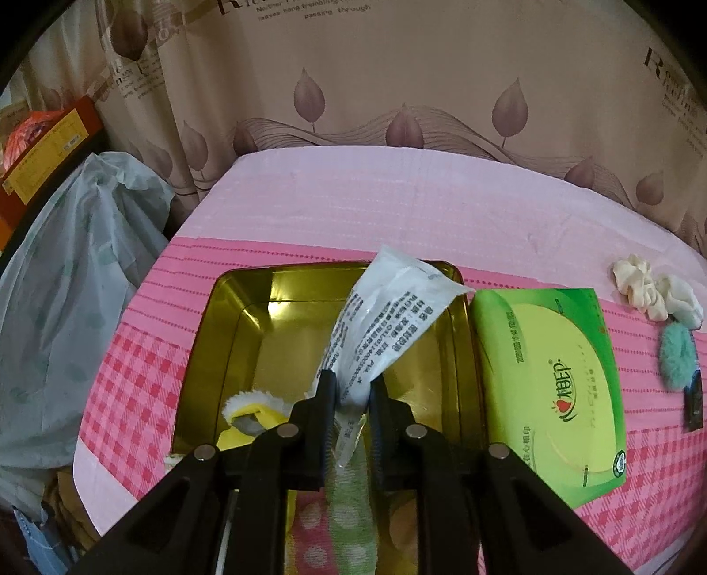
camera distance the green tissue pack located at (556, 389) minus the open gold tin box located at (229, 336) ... -3.7in
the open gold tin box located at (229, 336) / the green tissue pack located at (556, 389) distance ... 8.5in
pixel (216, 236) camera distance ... 11.4in
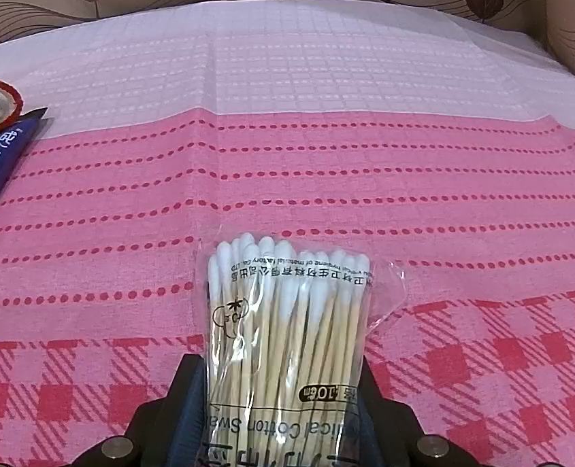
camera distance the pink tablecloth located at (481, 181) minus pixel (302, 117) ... -1.2in
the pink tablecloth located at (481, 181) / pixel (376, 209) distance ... 2.5in
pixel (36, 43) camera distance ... 12.4in
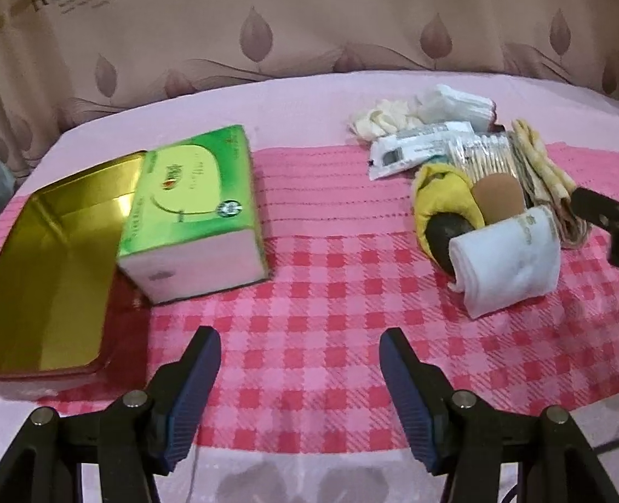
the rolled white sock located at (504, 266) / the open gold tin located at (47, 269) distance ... 16.1in
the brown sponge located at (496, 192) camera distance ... 8.3in
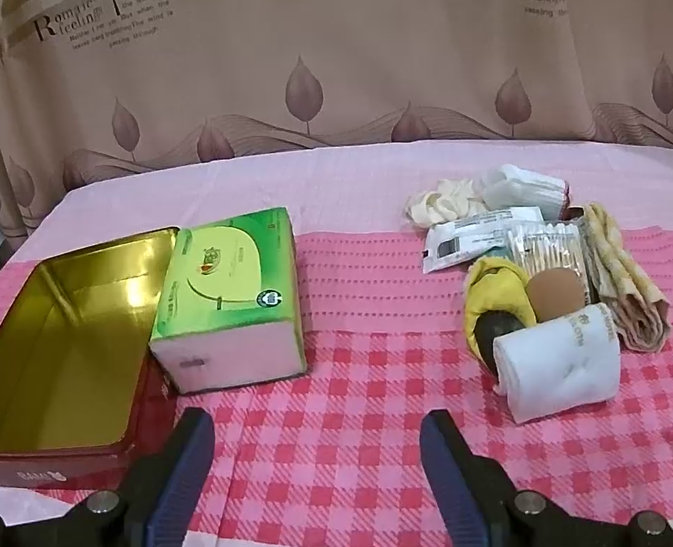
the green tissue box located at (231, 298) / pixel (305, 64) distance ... 15.4in
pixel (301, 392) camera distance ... 11.1in
